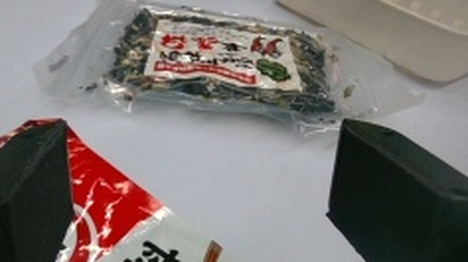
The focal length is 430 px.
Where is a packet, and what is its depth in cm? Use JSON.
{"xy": [200, 58], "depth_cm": 34.0}
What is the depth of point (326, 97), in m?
0.322
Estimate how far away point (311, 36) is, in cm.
40.3
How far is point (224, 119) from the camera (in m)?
0.313
